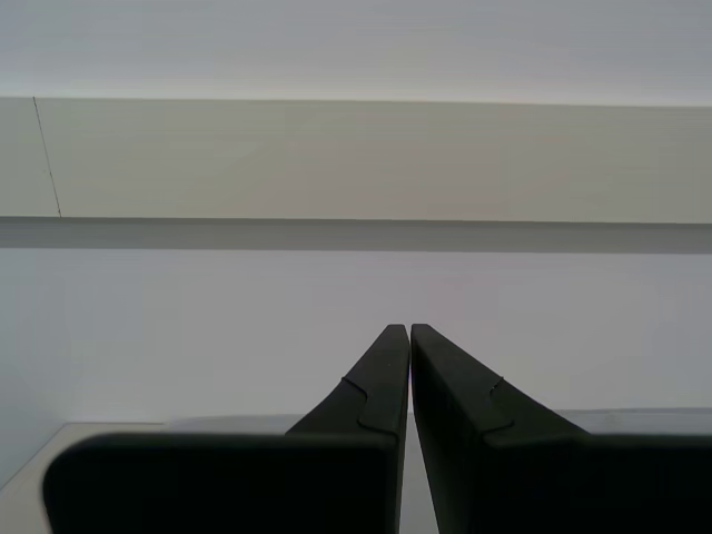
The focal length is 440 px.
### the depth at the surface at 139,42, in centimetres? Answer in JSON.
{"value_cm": 41.9}

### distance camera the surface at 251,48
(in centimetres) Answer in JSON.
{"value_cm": 42.3}

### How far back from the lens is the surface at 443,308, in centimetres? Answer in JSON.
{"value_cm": 54.6}

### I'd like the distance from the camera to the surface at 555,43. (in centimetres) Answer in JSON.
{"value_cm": 42.7}

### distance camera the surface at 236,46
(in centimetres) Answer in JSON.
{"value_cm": 42.2}

